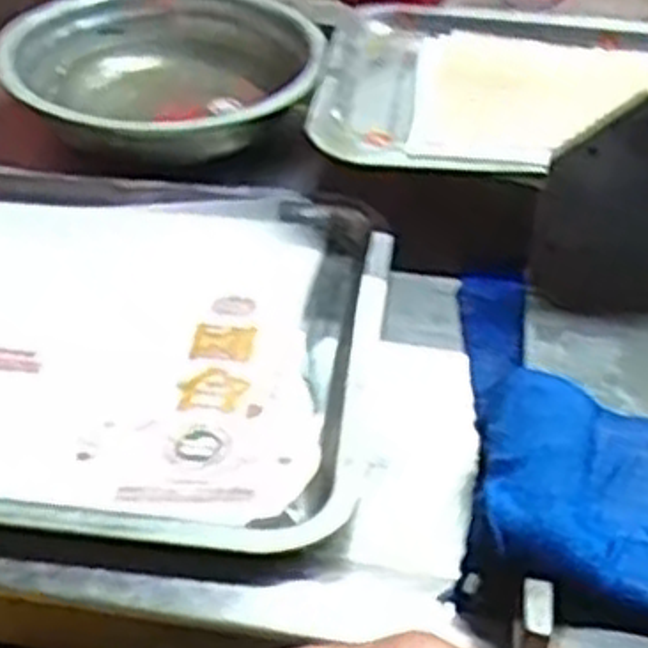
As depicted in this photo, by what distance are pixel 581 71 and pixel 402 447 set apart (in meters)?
0.324

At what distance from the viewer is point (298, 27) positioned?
0.752m

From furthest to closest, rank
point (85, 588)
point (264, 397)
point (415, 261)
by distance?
point (415, 261) → point (264, 397) → point (85, 588)

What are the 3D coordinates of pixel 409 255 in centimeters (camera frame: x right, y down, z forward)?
(4.7, -3.7, 60.6)

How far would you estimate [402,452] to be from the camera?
19.94 inches

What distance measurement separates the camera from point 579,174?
548mm

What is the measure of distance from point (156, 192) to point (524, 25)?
11.15 inches

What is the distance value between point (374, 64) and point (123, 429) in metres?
0.307

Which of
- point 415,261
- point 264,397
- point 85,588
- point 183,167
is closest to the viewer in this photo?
point 85,588

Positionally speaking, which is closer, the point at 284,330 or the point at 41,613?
the point at 41,613

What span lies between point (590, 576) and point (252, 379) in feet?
0.627

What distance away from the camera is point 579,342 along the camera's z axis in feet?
1.810

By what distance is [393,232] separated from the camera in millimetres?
604

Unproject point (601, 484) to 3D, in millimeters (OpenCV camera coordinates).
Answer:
(111, 64, 452)

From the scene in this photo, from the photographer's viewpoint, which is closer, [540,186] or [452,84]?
[540,186]

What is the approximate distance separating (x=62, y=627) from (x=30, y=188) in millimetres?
290

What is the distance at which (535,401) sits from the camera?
0.466 meters

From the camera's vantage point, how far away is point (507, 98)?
0.686 m

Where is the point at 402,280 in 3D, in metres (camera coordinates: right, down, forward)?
(0.042, -0.023, 0.602)

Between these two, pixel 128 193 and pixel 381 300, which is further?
pixel 128 193

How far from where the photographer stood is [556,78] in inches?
27.61

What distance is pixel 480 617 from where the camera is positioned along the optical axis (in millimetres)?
432

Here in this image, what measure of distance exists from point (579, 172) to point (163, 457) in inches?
9.54
